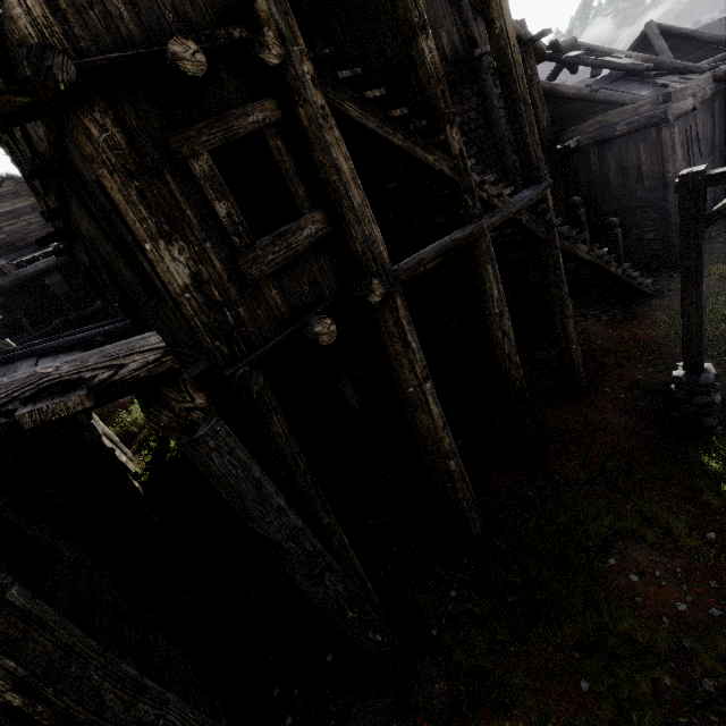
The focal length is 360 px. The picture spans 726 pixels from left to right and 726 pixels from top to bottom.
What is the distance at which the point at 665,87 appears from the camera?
38.5ft

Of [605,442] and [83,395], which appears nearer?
[83,395]

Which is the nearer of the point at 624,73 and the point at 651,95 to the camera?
the point at 651,95

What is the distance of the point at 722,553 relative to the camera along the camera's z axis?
5219 millimetres

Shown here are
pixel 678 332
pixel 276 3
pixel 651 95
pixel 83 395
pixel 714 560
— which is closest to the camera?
pixel 83 395

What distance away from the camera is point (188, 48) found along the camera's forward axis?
3184 millimetres

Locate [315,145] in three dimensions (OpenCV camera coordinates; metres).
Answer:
(-0.55, -2.53, 4.23)

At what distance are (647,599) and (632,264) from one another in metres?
12.6

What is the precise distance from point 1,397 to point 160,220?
1906mm

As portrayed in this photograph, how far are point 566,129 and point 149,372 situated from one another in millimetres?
16356

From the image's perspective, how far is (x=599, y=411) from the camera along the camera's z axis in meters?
8.46

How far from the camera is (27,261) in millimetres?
16062

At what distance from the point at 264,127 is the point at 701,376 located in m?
8.24

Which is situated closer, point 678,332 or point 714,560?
point 714,560

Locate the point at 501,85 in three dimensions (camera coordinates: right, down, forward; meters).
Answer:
(2.53, -5.05, 6.61)

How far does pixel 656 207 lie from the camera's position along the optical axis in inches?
487

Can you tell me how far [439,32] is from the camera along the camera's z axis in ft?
27.1

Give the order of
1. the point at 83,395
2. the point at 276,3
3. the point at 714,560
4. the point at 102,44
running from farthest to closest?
the point at 714,560
the point at 276,3
the point at 102,44
the point at 83,395

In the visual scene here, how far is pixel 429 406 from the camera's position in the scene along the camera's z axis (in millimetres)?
5531

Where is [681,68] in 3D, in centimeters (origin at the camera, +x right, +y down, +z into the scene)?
(1187, -1098, 1354)

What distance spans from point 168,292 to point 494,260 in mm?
5081

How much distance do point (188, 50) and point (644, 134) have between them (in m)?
14.4

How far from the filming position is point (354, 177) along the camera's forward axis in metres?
4.50
